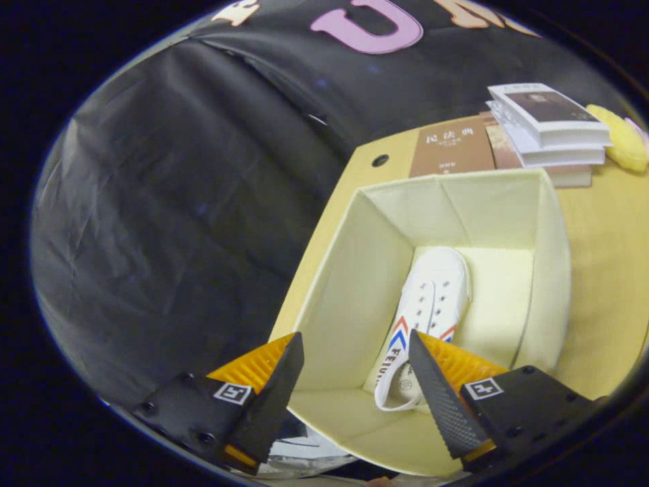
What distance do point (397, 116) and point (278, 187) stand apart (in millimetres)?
518

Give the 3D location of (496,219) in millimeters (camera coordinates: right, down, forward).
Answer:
(183, -33, 186)

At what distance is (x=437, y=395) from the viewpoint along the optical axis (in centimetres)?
6.9

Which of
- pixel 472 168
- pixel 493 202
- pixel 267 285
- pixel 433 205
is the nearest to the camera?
pixel 493 202

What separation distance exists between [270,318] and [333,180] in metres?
0.63

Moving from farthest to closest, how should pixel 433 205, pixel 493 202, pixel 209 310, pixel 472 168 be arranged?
pixel 209 310
pixel 472 168
pixel 433 205
pixel 493 202

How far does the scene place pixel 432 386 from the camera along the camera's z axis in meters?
0.08

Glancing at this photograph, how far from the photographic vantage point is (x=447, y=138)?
14.86 inches

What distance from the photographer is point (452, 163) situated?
33.4cm

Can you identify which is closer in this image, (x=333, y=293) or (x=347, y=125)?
(x=333, y=293)

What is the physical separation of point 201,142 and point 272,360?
797 millimetres

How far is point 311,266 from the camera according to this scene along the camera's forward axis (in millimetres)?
544

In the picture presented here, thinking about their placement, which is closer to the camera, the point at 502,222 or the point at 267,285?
the point at 502,222

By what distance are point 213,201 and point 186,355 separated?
59.5 centimetres

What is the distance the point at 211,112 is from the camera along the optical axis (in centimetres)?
59.2

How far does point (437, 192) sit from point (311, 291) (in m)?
0.17

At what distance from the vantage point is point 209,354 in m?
0.60

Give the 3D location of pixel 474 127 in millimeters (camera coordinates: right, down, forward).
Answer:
(308, -298, 333)

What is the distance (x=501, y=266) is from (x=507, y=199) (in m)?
0.12

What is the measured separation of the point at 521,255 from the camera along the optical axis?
0.20m

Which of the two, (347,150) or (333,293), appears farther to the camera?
(347,150)

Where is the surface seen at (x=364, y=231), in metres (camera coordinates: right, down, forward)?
(0.046, -0.016, 0.258)

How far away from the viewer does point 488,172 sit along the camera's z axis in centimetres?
14.1
